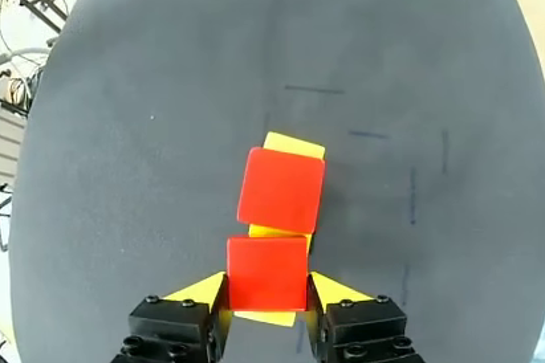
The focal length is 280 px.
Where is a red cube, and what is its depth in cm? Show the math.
Pixel: (265, 273)
Endpoints: (227, 274), (308, 274)
Apparent size = 308 - 227 = 81 px
Real size ≈ 3.0 cm
Depth = focal length · real size / apparent size = 280 · 3.0 / 81 = 10.4 cm
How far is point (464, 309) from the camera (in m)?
0.194
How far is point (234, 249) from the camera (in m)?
0.101
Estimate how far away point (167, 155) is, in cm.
23.7
